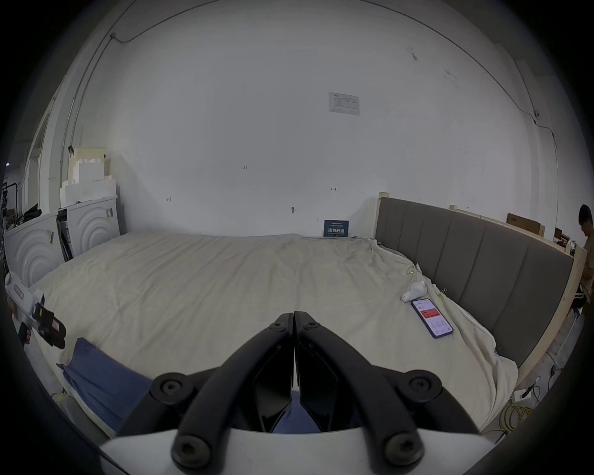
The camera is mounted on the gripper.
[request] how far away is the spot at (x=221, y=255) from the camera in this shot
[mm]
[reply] 788
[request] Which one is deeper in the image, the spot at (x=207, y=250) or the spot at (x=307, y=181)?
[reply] spot at (x=307, y=181)
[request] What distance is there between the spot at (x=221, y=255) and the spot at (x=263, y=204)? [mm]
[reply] 495
